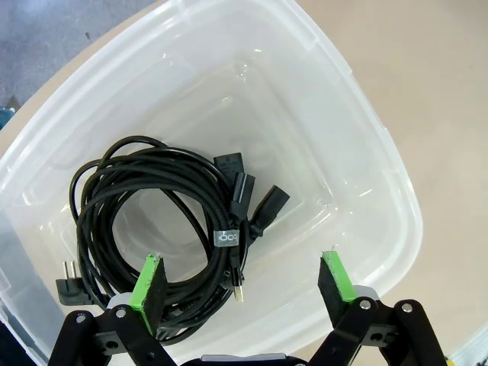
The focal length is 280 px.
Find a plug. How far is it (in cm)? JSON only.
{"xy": [267, 211], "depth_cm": 21.9}
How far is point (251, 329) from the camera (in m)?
0.281
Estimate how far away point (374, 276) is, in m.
0.155
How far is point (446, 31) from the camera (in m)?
0.221
